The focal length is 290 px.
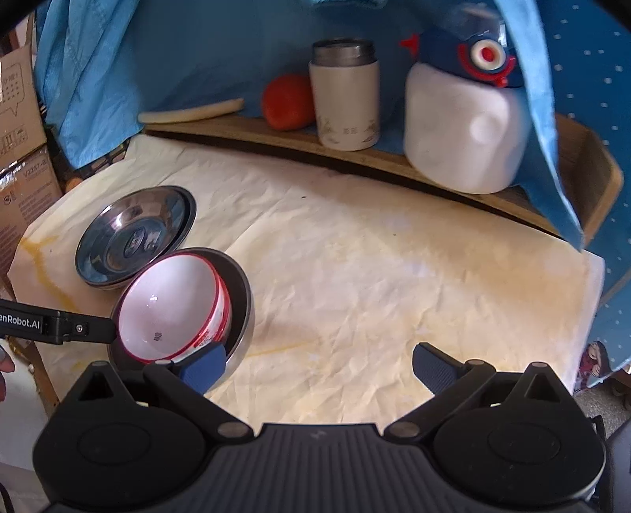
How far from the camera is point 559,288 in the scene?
17.6cm

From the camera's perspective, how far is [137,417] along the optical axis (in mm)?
54

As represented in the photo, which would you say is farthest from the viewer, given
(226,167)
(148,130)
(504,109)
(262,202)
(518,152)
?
(148,130)

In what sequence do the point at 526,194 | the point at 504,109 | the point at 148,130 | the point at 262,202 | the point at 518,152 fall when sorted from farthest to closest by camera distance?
the point at 148,130
the point at 262,202
the point at 526,194
the point at 518,152
the point at 504,109

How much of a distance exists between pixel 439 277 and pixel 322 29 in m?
0.254

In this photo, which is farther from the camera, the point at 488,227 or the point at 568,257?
the point at 488,227

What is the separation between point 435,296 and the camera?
0.223 metres

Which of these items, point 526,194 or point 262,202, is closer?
point 526,194

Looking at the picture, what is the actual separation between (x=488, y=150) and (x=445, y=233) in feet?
0.303

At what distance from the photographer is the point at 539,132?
129 mm

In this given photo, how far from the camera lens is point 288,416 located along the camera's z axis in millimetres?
180

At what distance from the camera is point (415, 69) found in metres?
0.164

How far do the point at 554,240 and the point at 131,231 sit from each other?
43.6 cm

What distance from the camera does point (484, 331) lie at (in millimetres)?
199

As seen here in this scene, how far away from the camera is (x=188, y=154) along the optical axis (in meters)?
0.396

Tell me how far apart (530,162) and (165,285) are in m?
0.290

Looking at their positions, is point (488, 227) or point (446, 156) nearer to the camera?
point (446, 156)

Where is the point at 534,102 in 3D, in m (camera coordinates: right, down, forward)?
(0.130, -0.110, 0.118)

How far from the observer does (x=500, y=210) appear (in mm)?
217

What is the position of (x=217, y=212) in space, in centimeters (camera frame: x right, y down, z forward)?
(-11.7, -7.8, 30.9)

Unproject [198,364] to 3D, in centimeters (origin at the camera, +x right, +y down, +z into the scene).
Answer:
(-4.7, 3.1, 10.1)

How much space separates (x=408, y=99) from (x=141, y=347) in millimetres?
261

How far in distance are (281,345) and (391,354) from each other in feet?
0.263
